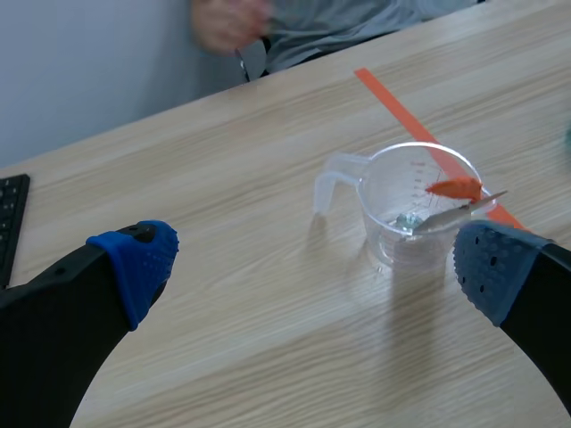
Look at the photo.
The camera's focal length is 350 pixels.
depth at point (x=373, y=240): 31.2 centimetres.
distant one of point (x=150, y=232), point (x=60, y=26): Point (x=60, y=26).
depth at point (x=140, y=146): 48.6 centimetres.
point (x=254, y=87) camera depth: 52.8 centimetres.
depth at point (x=456, y=407): 25.5 centimetres.
spatial distance point (x=373, y=240) to point (x=456, y=407): 14.2 centimetres.
distance from camera to point (x=513, y=263): 8.4 centimetres.
real distance point (x=60, y=26) to point (x=254, y=87): 37.0 centimetres.
